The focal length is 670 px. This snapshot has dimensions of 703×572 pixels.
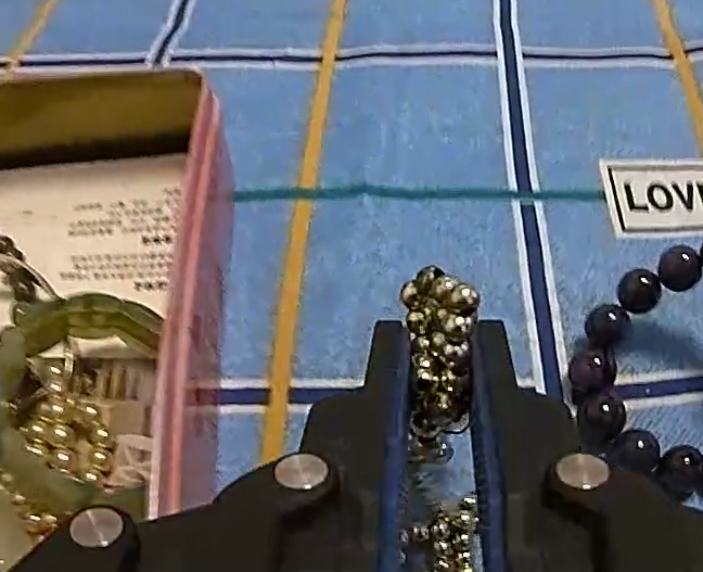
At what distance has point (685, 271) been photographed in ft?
0.599

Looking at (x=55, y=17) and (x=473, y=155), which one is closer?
(x=473, y=155)

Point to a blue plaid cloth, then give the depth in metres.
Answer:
(425, 93), 0.262 metres

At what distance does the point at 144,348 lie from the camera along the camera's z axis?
19.2 centimetres

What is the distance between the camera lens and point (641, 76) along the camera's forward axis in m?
0.259

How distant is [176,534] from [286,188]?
0.571 ft

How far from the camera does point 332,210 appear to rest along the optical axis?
232mm

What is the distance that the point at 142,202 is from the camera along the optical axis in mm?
232

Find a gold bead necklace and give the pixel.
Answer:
[442, 338]

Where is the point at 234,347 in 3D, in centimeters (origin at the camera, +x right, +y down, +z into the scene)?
(-3.6, 1.9, 20.3)

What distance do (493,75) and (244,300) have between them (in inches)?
5.60

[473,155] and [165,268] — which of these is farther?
[473,155]

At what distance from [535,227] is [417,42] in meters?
0.110

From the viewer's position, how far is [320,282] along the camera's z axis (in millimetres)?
215

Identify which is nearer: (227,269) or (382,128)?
(227,269)

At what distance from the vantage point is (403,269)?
216 millimetres

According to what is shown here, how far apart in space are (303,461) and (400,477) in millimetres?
13

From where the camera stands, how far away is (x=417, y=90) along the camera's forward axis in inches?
10.37

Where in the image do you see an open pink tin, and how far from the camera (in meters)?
(197,248), 0.177 meters

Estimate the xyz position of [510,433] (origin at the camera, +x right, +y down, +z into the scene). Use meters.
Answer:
(0.022, 0.022, 0.092)
